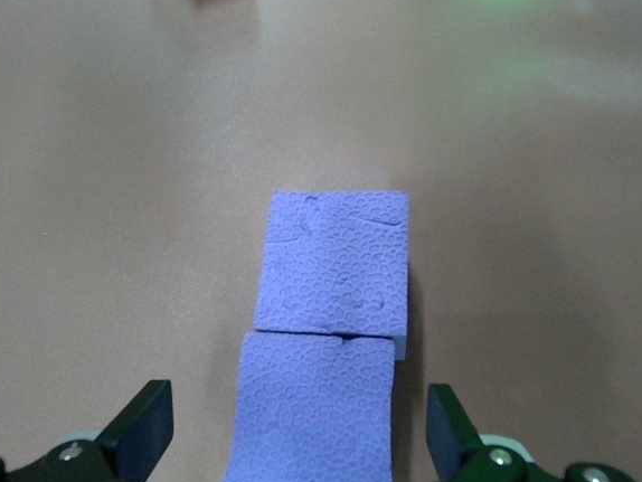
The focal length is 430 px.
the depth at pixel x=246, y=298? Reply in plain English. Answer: From the viewpoint of this photo, pixel x=246, y=298 is 232 mm away.
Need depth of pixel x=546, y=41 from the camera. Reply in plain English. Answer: Along the camera's viewing axis, pixel x=546, y=41 is 317 mm out.
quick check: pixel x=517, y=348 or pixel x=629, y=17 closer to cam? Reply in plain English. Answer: Of pixel x=629, y=17 and pixel x=517, y=348, the one nearer the lens is pixel x=517, y=348.
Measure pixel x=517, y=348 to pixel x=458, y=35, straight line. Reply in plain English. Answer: The estimated distance from pixel x=458, y=35 to pixel x=517, y=348 is 226 mm.
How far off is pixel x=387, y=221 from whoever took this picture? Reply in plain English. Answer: Pixel x=387, y=221 appears at a camera distance of 177 mm.
